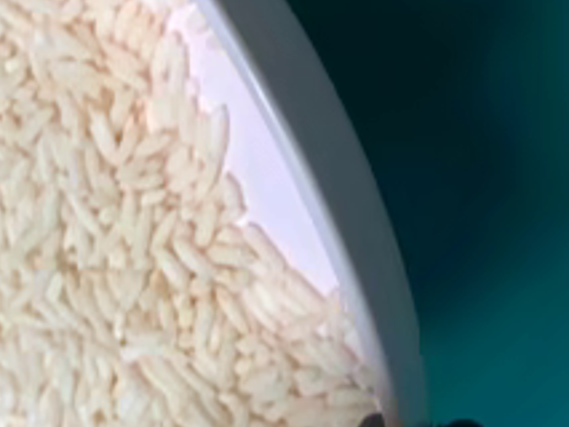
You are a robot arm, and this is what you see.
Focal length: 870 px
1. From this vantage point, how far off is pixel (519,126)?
5.4 inches
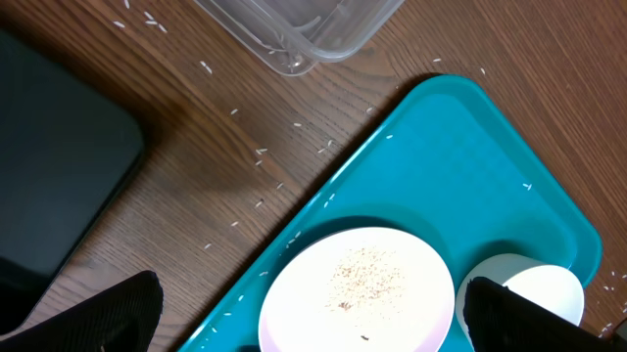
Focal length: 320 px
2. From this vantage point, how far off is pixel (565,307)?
11.8 inches
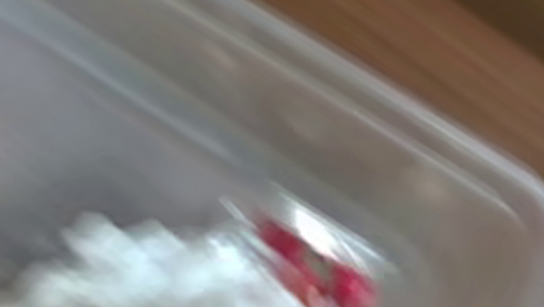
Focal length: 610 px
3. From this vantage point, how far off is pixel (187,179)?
11.5 inches
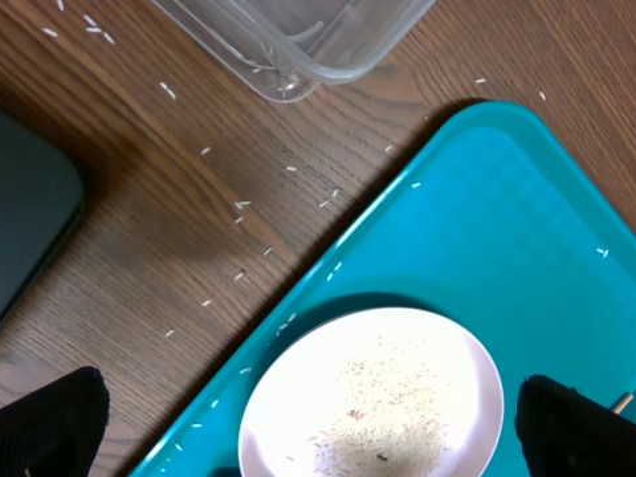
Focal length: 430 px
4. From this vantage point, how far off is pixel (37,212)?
9.2 inches
